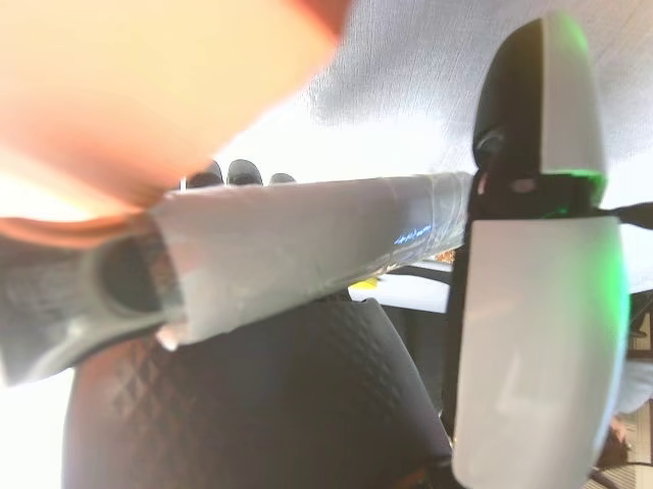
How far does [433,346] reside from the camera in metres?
1.21

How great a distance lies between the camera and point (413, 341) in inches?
47.38
